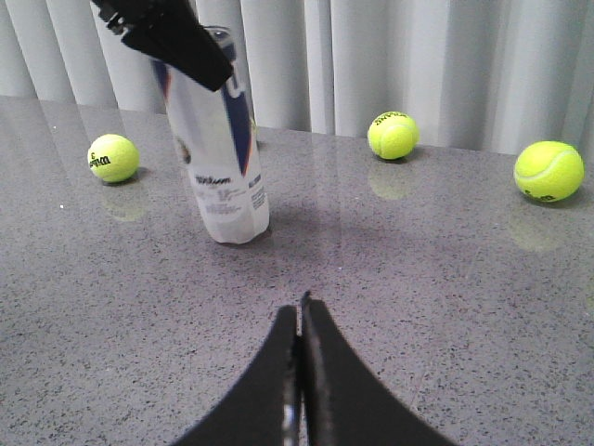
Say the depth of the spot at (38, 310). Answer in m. 0.420 m
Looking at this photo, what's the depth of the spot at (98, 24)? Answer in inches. 37.2 in
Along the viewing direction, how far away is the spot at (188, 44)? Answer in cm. 34.4 cm
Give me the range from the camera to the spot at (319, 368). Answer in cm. 8.3 cm
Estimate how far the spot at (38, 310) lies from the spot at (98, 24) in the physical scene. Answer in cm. 72.6 cm
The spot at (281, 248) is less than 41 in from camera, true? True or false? True
